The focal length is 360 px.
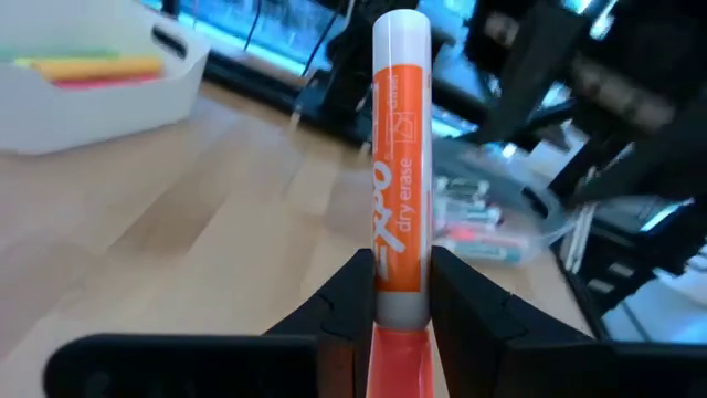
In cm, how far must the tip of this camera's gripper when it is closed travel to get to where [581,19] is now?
15.7

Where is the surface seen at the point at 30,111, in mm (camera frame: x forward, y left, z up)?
(259, 238, 67)

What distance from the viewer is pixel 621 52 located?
17.7 cm

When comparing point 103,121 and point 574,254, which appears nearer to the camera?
point 103,121

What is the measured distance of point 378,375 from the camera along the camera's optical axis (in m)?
0.10

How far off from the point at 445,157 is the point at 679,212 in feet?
1.27

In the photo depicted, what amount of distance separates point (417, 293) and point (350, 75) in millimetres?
429

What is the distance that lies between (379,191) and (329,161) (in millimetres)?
362

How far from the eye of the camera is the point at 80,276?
22.6 cm

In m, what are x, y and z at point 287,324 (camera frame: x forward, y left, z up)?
(0.062, 0.012, -0.021)

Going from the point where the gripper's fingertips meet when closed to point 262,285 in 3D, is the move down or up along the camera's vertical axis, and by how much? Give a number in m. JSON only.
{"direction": "down", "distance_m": 0.046}

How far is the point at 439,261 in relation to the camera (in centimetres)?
9.0

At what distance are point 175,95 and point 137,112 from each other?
0.136 feet

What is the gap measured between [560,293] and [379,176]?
43.6 cm

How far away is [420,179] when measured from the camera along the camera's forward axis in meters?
0.10

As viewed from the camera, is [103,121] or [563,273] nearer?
[103,121]

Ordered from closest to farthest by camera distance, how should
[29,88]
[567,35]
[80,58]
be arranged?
[567,35], [29,88], [80,58]

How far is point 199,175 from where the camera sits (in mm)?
343

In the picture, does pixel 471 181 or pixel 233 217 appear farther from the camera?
pixel 471 181

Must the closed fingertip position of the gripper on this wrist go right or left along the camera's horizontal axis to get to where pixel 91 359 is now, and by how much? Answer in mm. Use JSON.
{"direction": "left", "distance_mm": 36}

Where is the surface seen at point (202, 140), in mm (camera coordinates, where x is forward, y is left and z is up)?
(385, 166, 66)

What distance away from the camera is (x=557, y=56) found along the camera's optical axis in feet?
0.57

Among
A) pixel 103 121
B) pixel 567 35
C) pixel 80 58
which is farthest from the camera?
pixel 80 58

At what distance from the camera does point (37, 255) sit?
225mm

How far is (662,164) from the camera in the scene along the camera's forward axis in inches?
6.07

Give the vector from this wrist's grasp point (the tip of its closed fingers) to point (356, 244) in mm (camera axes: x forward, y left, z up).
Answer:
(249, 11, -23)

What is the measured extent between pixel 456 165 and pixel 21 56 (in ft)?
1.65
